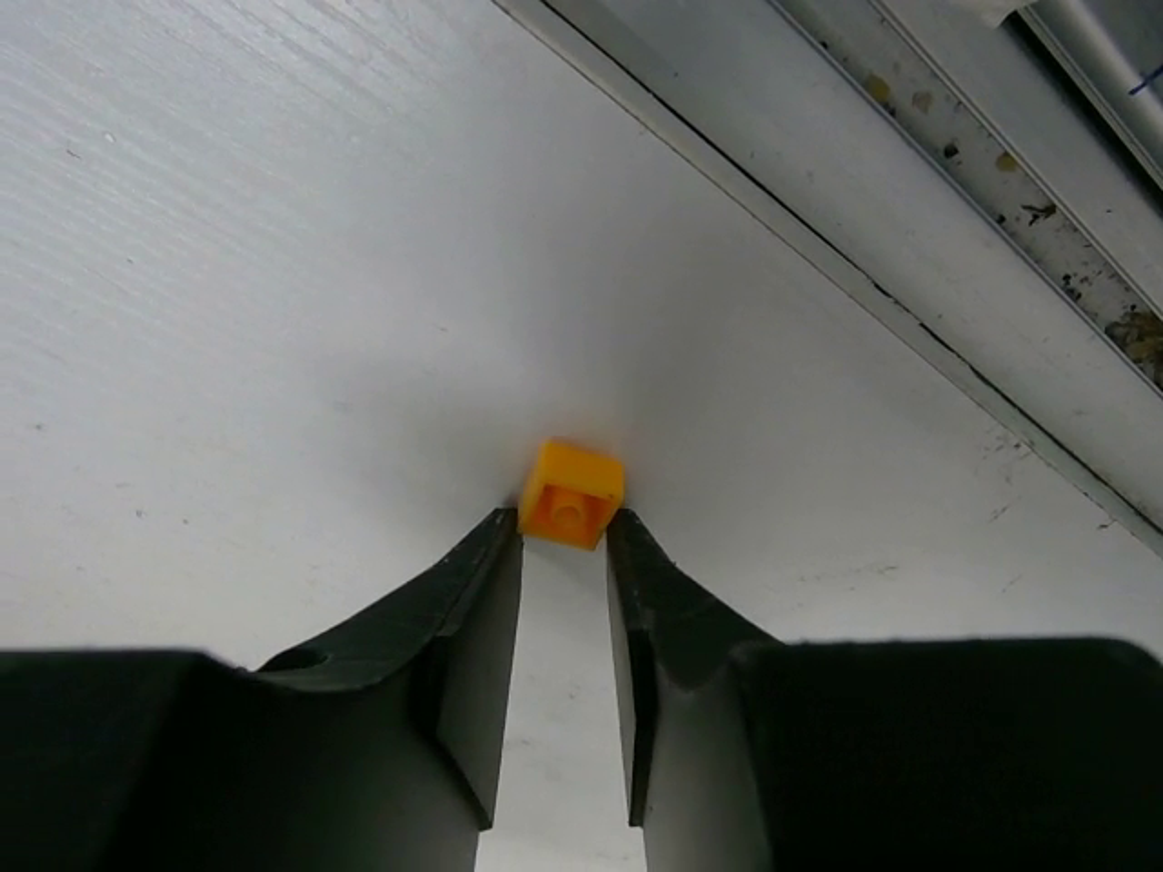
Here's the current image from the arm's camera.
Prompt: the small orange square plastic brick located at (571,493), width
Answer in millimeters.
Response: Best guess: 18 mm.

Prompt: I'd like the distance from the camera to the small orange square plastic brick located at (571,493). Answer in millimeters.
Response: The depth is 135 mm.

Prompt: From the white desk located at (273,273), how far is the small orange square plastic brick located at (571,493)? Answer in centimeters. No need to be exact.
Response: Estimated: 6 cm.

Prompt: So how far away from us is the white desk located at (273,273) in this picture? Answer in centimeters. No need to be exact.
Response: 11 cm.

